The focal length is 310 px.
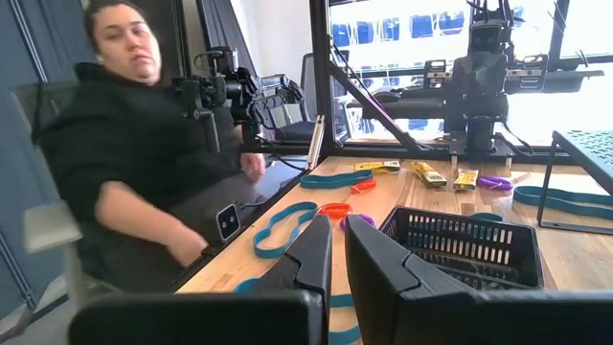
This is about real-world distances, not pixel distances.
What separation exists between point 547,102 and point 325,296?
3.964 ft

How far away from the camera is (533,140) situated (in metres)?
0.72

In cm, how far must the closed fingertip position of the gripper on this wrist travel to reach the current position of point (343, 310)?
24.3

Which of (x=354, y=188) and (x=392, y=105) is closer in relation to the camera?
(x=354, y=188)

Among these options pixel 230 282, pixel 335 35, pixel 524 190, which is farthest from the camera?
pixel 335 35

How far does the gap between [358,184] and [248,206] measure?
0.22 metres

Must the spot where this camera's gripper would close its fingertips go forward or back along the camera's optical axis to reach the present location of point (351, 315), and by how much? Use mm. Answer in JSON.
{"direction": "forward", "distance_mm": 201}

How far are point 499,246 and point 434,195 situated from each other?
20.2 cm

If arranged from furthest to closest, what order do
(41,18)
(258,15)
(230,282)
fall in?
(258,15)
(41,18)
(230,282)

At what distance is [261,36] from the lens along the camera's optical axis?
2.90 m

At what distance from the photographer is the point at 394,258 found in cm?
7.2

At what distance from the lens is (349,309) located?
0.32 meters

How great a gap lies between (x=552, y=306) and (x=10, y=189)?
6.580ft

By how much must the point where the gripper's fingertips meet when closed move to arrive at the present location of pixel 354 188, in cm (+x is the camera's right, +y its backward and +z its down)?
(7.1, -48.4, 1.2)

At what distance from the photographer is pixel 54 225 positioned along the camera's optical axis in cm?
57.7

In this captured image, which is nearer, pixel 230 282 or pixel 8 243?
pixel 230 282

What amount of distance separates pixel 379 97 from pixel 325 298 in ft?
2.42

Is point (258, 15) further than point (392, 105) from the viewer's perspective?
Yes

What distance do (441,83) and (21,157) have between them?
1.89 m

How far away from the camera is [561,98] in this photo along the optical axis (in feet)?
3.19

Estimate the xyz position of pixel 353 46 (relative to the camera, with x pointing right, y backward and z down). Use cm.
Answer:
(10.7, -79.4, -32.3)

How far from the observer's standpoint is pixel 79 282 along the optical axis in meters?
0.56

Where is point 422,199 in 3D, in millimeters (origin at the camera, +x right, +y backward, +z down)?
(193, -540, 48)

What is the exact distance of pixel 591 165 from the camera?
0.909 ft

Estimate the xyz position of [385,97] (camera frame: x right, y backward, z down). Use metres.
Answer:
(0.176, -0.744, -0.180)

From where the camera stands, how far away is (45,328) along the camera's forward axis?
1.33 meters

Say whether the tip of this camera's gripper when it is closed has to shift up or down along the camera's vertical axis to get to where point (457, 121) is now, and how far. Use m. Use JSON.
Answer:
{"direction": "up", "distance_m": 0.134}
